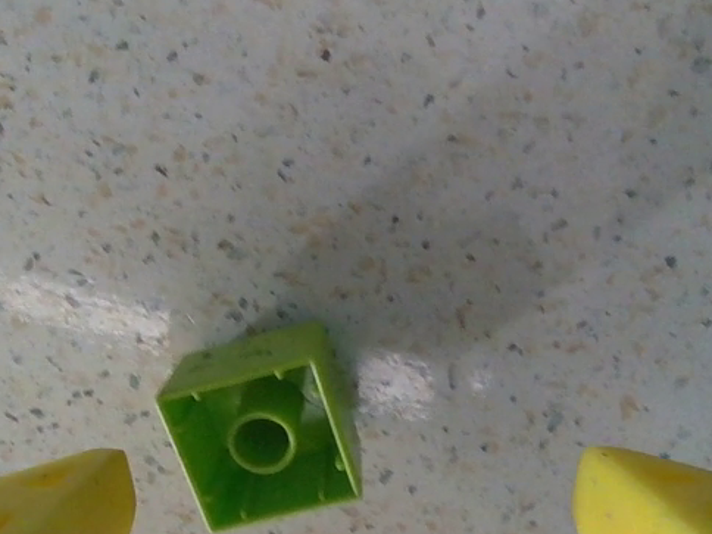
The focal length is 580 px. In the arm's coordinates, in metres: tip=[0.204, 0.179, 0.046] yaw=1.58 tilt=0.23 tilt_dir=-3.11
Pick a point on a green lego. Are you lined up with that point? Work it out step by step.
Green lego: at (258, 409)
Spot straight below the gripper: (351, 411)
Gap right in the image: about -0.018 m
Gap up in the image: about 0.003 m
Image right, in the arm's axes = (cos(yaw), sin(yaw)) = (cos(1.58), sin(1.58)) = (-0.009, 1.000)
Image up, in the arm's axes = (-sin(yaw), cos(yaw)) = (-1.000, -0.009)
Move = gap right * image right + gap up * image up = -0.018 * (-0.009, 1.000) + 0.003 * (-1.000, -0.009) = (-0.003, -0.018) m
Target = tip + move = (0.204, 0.179) + (-0.003, -0.018) = (0.201, 0.161) m
Length of the move = sqrt((-0.003)^2 + (-0.018)^2) = 0.018 m
Lined up (within 0.02 m)? 0.018 < 0.02, so yes
